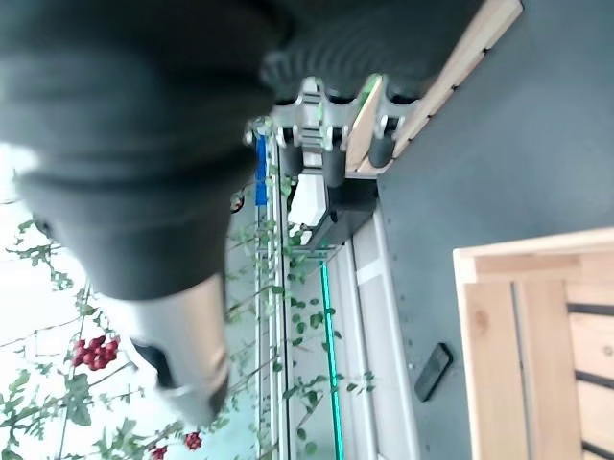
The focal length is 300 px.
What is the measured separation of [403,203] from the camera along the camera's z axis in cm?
68.3

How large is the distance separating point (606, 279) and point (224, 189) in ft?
1.273

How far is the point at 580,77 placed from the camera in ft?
1.025

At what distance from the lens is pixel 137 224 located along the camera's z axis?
6.7cm

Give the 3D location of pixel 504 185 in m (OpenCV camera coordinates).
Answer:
(0.289, -0.080, 0.416)

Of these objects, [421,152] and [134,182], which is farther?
[421,152]

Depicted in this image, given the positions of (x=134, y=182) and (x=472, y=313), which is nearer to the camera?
(x=134, y=182)

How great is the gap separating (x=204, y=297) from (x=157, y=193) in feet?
0.118

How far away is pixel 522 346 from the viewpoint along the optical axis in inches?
12.26

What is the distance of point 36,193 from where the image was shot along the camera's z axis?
0.063 meters

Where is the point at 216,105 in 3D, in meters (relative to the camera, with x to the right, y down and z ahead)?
(-0.016, -0.028, 0.062)

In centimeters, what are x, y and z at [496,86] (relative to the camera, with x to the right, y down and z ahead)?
(28.4, -22.0, 42.3)

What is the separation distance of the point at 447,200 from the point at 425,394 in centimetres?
38.5

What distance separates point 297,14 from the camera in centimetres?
7.0

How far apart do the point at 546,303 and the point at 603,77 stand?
0.232 meters

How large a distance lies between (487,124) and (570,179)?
0.154m

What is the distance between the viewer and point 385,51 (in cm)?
8.8

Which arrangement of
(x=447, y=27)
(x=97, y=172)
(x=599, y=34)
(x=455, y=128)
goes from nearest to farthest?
(x=97, y=172)
(x=447, y=27)
(x=599, y=34)
(x=455, y=128)

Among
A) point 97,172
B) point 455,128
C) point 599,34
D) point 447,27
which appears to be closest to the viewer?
point 97,172

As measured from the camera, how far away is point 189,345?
9.4 centimetres

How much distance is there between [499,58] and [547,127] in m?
0.136

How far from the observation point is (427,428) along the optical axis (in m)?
0.610

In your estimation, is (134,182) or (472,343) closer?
(134,182)
